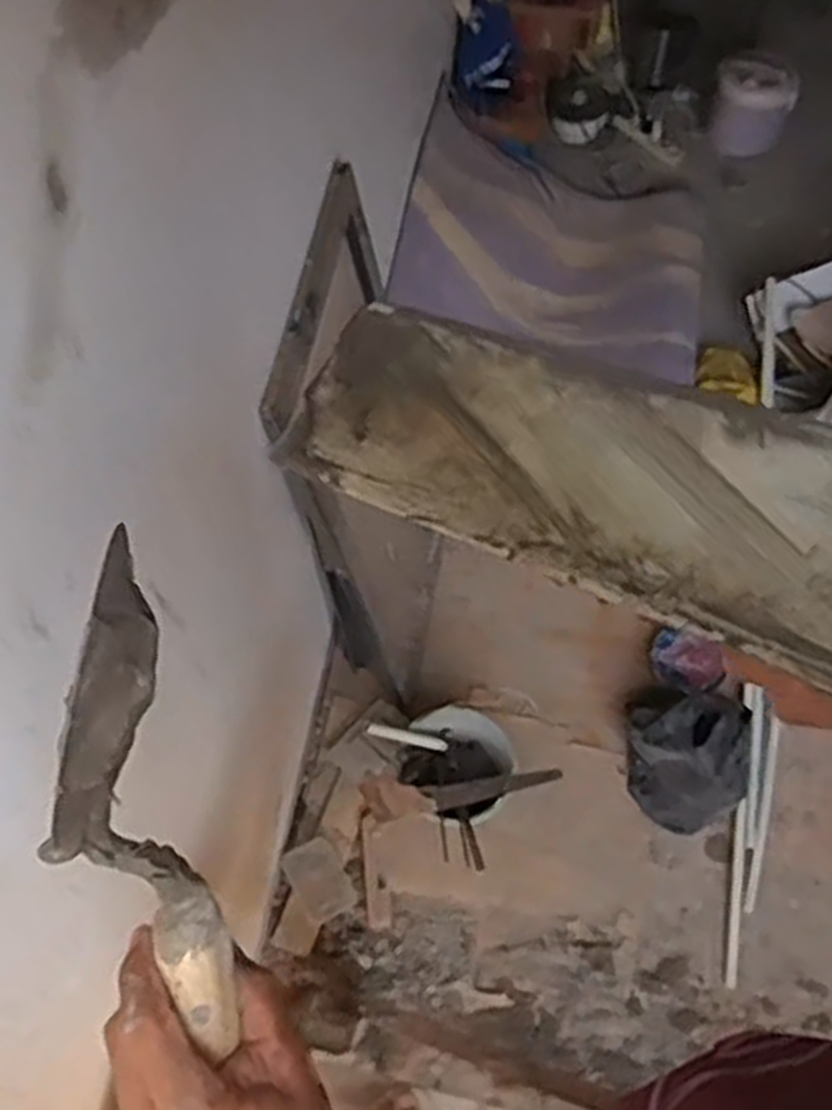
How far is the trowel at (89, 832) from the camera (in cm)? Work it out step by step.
Opposite edges: (109, 542), (231, 1054)
Physical size ≈ 20.6 cm
Apparent size = √((231 − 109)² + (1054 − 542)²) = 526 px
Focal length ≈ 1050 px
Distance from the camera = focal length × physical size ÷ apparent size = 1050 × 20.6 ÷ 526 = 41.1 cm
